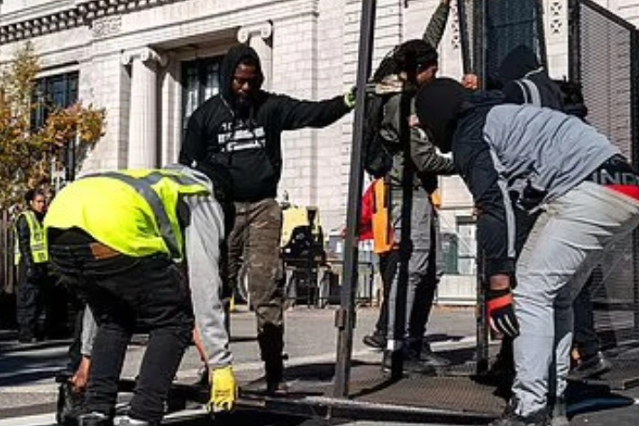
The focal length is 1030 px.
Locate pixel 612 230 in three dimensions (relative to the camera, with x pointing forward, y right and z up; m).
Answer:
(4.75, 1.34, -0.08)

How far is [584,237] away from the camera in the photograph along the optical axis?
4.68m

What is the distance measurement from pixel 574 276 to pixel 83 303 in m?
2.48

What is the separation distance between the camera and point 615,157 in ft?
15.5

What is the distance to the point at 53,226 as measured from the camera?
4401mm

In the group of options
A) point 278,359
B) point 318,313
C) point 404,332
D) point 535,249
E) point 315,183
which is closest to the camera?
point 535,249

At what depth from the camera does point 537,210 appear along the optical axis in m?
4.90

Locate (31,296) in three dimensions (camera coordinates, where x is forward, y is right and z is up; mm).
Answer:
(11694, -3287, -958)

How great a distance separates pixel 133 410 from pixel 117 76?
40.0 m

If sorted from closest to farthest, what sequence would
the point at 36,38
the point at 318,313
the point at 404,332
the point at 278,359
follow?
the point at 278,359 < the point at 404,332 < the point at 318,313 < the point at 36,38

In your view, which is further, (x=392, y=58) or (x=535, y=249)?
(x=392, y=58)

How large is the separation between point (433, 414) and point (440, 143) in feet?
4.26

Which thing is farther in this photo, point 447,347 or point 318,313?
point 318,313

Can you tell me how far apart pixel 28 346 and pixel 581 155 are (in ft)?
27.2

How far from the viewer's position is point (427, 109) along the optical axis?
16.2 feet

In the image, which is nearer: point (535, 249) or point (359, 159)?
point (535, 249)

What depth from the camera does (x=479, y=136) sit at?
4.75m

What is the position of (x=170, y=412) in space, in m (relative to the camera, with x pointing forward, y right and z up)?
(5.46, -0.79, -1.06)

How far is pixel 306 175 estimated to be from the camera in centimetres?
3497

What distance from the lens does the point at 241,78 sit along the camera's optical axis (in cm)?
579

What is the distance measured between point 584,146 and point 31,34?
149 feet

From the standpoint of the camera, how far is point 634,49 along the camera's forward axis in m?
8.69

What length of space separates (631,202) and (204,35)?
36515mm
